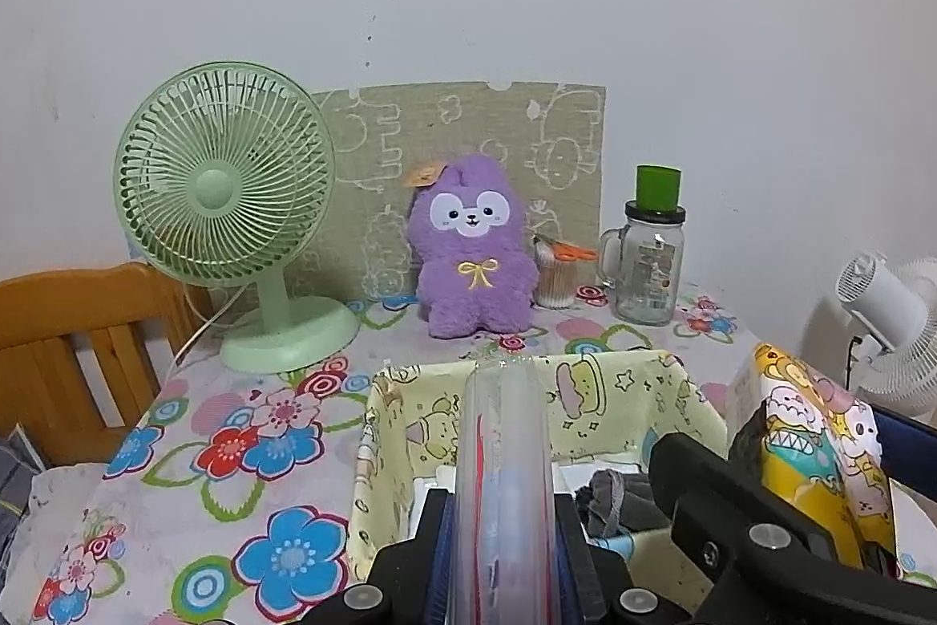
Ignore everything else; how wide is the purple plush at pixel (472,249)? Roughly is fine.
12 cm.

what is distance of the green lid at pixel (658,187) to the camera
Roughly is fine.
50 cm.

At what distance from the camera does the purple plush at pixel (472,249) appear? Roughly is fine.
53 cm.

Which is the far one, the flowered table at pixel (194,539) or the white fan at pixel (907,338)?
The white fan.

